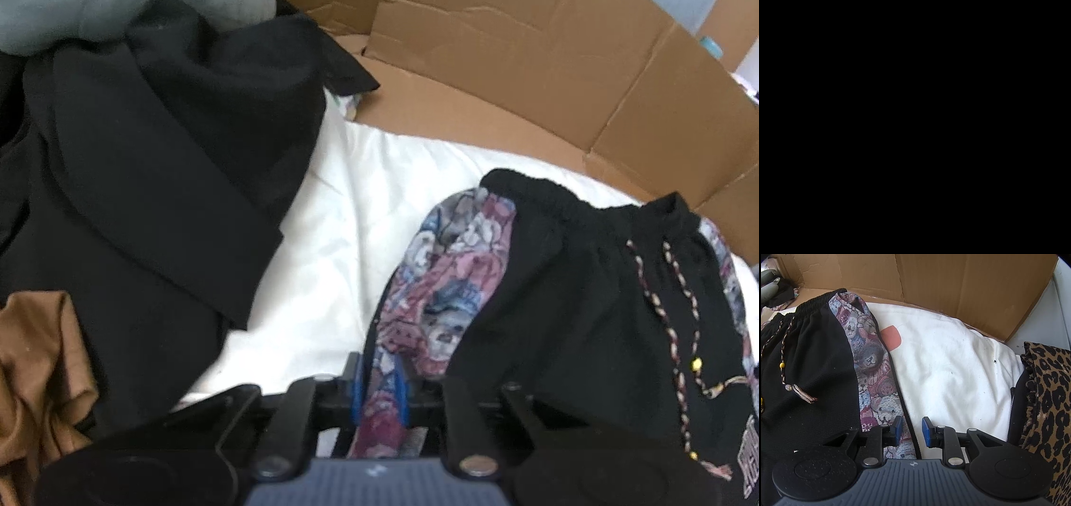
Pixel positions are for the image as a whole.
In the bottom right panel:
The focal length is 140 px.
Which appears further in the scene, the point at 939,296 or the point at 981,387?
the point at 939,296

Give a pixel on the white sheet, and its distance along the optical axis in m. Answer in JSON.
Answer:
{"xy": [945, 360], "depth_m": 0.189}

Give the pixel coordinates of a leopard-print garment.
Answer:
(1047, 399)

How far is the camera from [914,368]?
19.0 cm

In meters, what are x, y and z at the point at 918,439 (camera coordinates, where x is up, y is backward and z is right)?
(-0.062, -0.153, 0.004)

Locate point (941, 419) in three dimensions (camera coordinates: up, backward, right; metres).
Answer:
(-0.039, -0.162, 0.031)

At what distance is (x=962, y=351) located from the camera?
0.190m

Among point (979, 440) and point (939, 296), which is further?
point (939, 296)

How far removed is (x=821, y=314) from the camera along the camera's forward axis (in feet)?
0.702

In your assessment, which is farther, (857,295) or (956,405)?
(857,295)

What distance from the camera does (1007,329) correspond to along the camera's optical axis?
0.203m

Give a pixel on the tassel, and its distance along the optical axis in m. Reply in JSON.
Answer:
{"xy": [799, 393], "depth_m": 0.148}

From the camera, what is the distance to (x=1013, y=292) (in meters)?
0.136

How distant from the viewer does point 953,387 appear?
17.6 cm

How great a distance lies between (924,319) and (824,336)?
173 mm

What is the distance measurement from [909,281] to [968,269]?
119 mm

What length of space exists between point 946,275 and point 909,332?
115mm

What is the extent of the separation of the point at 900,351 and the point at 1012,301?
19.1cm

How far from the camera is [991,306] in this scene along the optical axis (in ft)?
0.603

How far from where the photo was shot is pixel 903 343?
0.207 m
